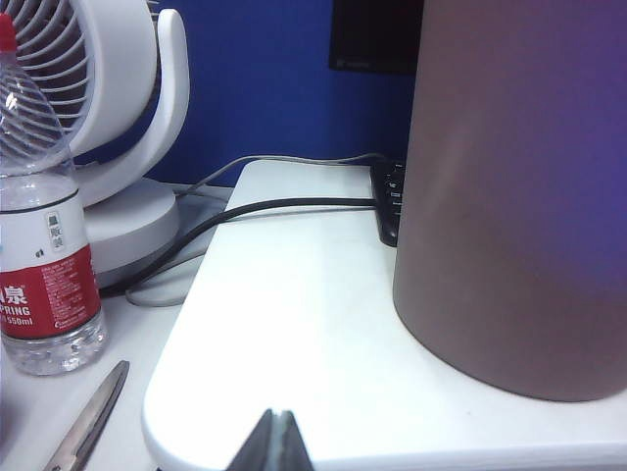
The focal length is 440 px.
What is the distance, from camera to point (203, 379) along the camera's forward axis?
0.798ft

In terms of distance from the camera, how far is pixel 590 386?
0.799 feet

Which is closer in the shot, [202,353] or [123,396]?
[202,353]

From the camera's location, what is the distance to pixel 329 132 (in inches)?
24.47

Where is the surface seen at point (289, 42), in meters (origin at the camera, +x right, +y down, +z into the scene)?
(-0.041, -0.247, 0.570)

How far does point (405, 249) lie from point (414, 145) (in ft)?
0.22

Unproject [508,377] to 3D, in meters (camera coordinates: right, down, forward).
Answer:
(0.104, 0.078, 0.249)

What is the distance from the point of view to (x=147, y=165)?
0.43m

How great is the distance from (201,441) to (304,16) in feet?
1.66

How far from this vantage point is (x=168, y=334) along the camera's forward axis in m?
0.36

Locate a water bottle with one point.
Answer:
(45, 226)

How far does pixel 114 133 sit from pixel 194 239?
119 mm

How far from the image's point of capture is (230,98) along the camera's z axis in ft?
1.98

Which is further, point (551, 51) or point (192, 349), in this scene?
point (192, 349)

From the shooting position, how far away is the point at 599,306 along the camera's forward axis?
21.6 cm

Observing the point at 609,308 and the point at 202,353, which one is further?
the point at 202,353

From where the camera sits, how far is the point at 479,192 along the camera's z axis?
0.22m

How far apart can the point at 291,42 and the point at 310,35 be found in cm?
2.5
